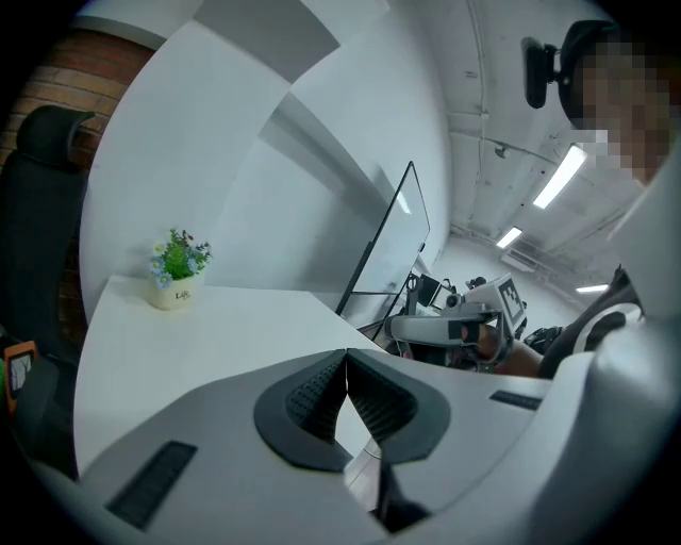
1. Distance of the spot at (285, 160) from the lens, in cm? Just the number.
61.6
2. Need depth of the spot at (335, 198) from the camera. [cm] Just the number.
92.6
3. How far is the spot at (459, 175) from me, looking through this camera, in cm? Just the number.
217.7
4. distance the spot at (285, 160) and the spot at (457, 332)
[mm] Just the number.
824
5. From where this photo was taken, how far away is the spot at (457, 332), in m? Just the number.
0.144
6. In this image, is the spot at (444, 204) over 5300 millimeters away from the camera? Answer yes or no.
No.
